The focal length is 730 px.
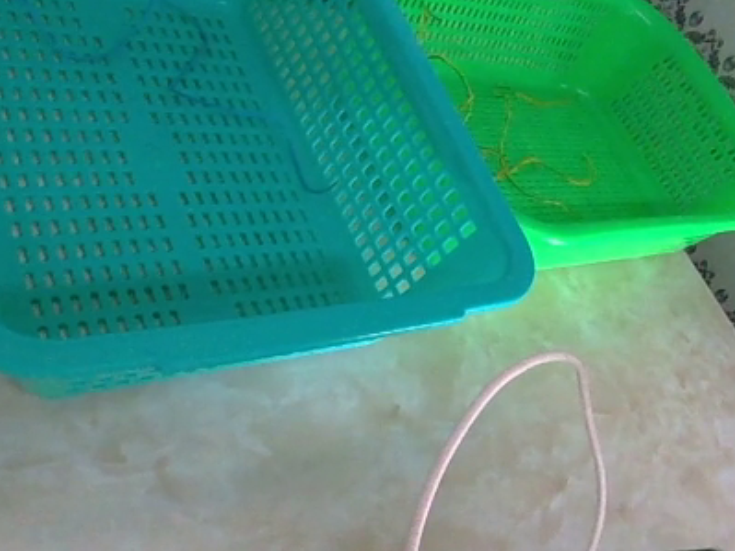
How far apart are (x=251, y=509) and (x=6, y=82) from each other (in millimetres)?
269

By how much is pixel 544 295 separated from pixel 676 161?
0.237 m

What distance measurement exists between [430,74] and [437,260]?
0.105 meters

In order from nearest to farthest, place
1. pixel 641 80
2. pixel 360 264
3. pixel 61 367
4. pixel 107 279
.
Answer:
1. pixel 61 367
2. pixel 107 279
3. pixel 360 264
4. pixel 641 80

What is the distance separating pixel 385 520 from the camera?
365 mm

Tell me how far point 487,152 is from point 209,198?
0.248 meters

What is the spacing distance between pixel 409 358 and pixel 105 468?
18.7cm

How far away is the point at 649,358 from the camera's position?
1.784 ft

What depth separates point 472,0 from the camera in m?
0.584

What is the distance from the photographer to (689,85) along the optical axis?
2.153ft

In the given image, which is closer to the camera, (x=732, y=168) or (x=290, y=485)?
(x=290, y=485)

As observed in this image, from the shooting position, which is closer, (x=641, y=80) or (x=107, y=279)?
(x=107, y=279)

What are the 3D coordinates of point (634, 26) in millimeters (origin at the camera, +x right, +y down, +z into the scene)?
(244, -226, 670)

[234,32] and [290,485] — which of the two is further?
[234,32]

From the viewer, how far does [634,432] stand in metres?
0.489

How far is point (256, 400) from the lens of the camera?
0.372 metres

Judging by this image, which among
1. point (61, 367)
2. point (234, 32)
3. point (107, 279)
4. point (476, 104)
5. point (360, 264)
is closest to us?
point (61, 367)

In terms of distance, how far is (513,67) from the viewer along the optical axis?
66.0 cm

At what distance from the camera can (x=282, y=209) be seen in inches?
17.69

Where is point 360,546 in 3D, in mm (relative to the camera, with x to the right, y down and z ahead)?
(-4, 135, 351)

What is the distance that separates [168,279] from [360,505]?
0.507ft

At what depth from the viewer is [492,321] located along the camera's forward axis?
48.7 centimetres

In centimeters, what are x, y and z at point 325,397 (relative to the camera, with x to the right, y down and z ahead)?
(-2.3, 6.6, 39.2)
